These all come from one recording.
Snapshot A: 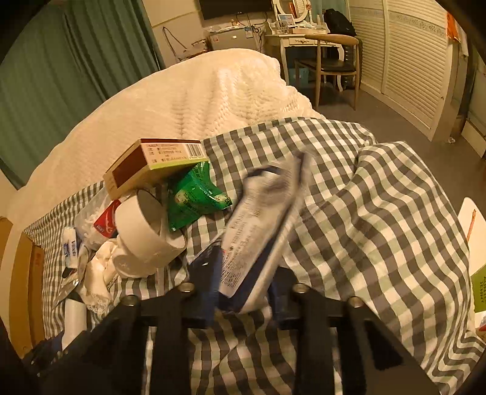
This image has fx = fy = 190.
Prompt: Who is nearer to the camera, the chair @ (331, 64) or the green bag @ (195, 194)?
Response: the green bag

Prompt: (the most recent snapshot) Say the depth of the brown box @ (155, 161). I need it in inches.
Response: approximately 5.3 inches

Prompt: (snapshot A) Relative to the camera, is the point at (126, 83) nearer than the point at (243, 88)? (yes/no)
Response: no

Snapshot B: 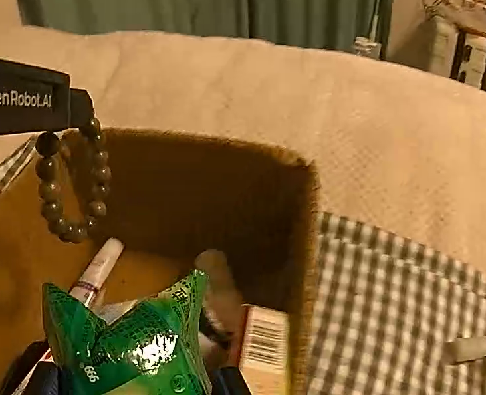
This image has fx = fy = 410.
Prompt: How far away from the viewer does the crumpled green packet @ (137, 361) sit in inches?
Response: approximately 3.9 inches

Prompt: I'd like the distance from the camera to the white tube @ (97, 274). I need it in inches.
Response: approximately 14.4 inches

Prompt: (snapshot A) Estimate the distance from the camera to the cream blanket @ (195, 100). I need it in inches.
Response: approximately 12.6 inches

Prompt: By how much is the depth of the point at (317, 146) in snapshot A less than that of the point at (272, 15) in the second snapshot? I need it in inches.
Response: 79.3 inches

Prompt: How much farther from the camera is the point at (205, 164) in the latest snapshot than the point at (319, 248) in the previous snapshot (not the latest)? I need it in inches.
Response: 7.9 inches

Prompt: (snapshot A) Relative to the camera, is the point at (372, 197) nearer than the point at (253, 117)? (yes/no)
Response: yes

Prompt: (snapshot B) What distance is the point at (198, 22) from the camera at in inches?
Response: approximately 73.9 inches

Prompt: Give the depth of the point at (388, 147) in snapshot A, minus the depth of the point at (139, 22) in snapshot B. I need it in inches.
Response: -50.0 inches

